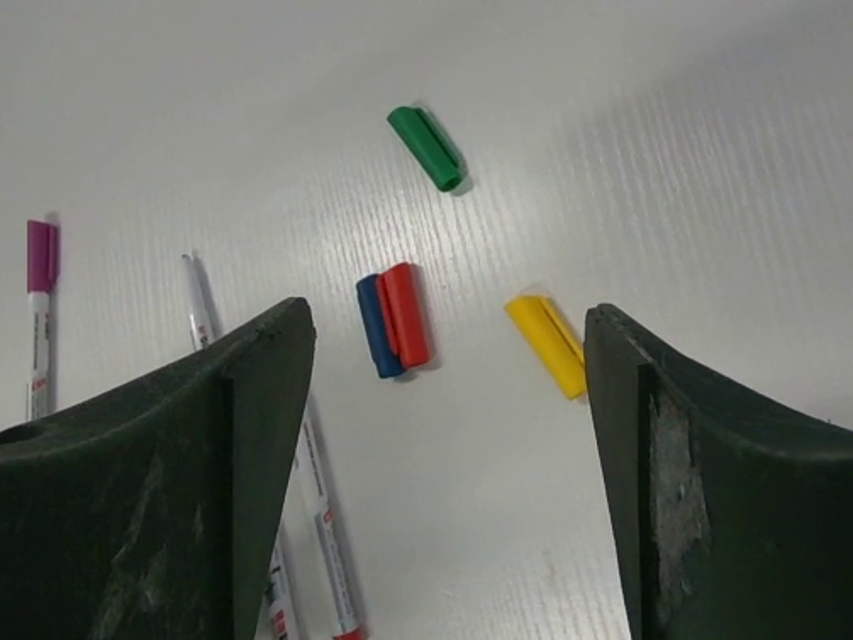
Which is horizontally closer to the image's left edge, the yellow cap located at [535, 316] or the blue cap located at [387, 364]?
the blue cap
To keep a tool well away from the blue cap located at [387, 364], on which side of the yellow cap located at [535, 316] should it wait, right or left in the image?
right
